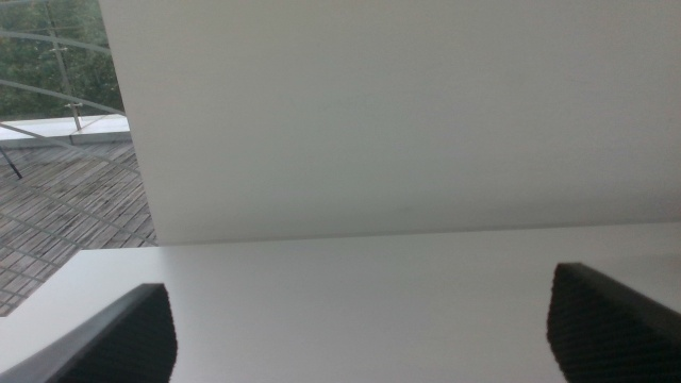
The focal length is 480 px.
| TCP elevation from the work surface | 0.20 meters |
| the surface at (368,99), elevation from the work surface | 0.16 meters |
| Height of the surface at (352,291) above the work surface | 0.00 meters |
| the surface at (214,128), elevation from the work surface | 0.14 meters |
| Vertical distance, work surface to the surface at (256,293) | 0.00 meters |
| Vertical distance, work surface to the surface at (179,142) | 0.12 meters |
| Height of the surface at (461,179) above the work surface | 0.05 meters |
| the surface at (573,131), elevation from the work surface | 0.10 meters |
